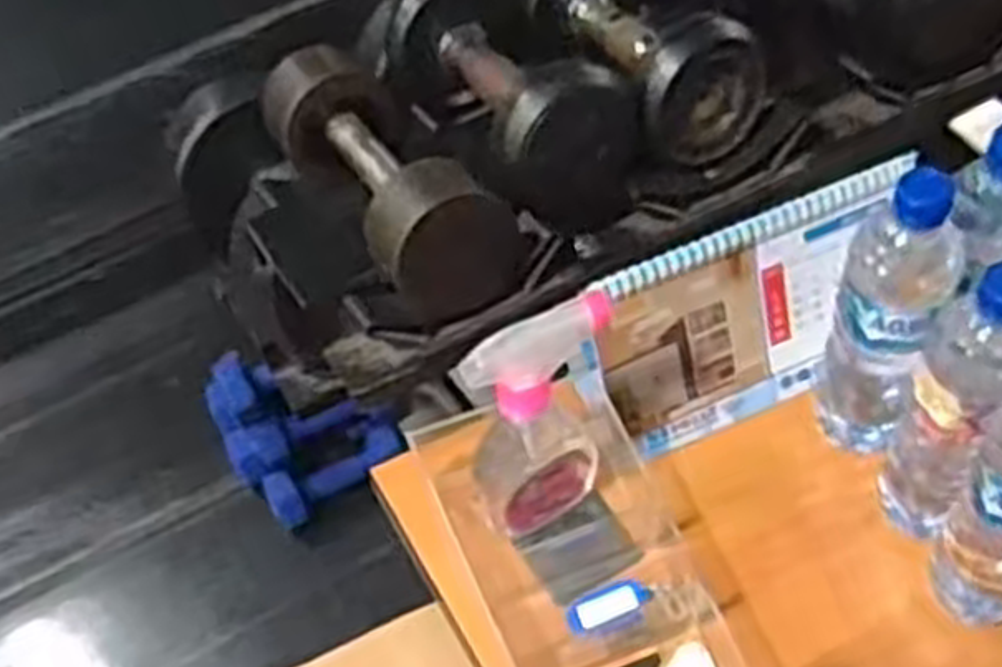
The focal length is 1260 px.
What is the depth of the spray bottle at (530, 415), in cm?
78.4
